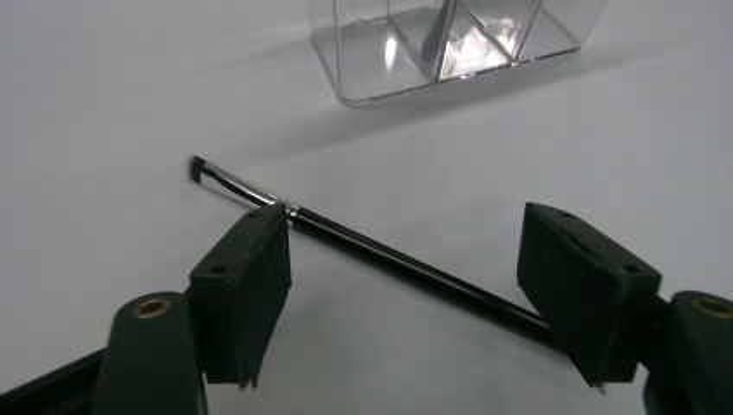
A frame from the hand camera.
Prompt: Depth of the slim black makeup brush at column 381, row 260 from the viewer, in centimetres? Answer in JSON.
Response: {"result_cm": 12.3}

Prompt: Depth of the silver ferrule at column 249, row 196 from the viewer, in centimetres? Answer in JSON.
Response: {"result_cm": 13.8}

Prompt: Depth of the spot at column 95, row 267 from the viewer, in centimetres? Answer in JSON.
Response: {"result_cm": 12.4}

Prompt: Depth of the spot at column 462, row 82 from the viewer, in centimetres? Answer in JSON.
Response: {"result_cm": 17.3}

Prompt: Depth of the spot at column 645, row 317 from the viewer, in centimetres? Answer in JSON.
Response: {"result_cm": 6.4}

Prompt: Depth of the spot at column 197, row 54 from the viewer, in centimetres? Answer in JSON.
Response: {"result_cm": 18.2}

